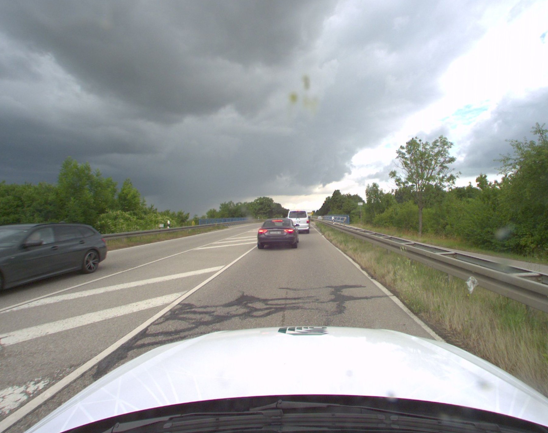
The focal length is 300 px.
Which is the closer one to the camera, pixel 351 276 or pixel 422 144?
pixel 351 276

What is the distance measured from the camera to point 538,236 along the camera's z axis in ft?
30.3

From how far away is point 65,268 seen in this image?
8020mm

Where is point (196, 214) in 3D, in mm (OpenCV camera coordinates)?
(-16444, -334, 65872)

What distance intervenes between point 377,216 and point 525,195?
18274 mm

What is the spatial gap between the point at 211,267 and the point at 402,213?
17.8 metres

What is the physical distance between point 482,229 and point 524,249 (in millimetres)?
1511

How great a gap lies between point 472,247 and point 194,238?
17.5 metres

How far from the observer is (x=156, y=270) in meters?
9.14

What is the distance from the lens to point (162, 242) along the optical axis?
19478 mm

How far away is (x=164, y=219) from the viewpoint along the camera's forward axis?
27.4 m

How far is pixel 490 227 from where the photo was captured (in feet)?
35.3

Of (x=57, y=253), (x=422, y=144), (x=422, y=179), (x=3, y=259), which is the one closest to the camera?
(x=3, y=259)

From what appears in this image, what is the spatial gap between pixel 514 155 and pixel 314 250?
782 cm

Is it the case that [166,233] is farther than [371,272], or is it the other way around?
[166,233]

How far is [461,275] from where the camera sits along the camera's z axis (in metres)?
4.39

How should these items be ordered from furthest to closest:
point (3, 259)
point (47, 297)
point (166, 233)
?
1. point (166, 233)
2. point (3, 259)
3. point (47, 297)

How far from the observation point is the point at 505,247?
33.0 ft

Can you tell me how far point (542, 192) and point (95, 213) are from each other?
22.2 metres

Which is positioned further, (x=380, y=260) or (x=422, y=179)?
(x=422, y=179)

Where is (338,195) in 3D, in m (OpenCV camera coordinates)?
(16.42, -5.28, 73.19)

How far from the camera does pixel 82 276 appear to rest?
28.0 ft

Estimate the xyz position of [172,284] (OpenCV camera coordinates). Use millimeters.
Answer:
(-2239, 1523, 6940)
